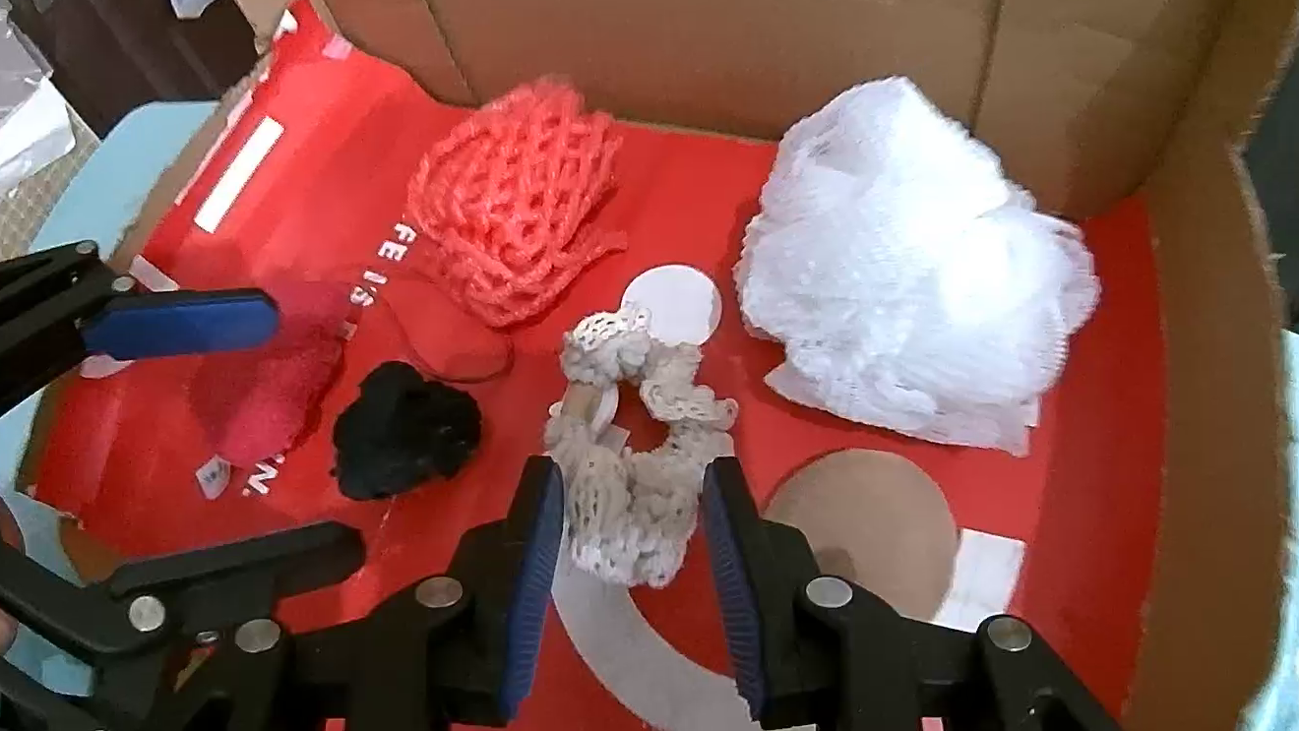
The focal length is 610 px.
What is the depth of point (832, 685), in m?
0.063
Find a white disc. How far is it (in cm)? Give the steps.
Location: (673, 307)
Opposite edges: (640, 274), (713, 332)
Size in the image = sqrt((713 - 640)^2 + (332 - 274)^2) = 93 px
Actual size ≈ 3.1 cm
Distance = focal length * actual size / size in the image = 610 * 3.1 / 93 = 20.3 cm
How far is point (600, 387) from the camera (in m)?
0.160
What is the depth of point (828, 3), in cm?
15.6
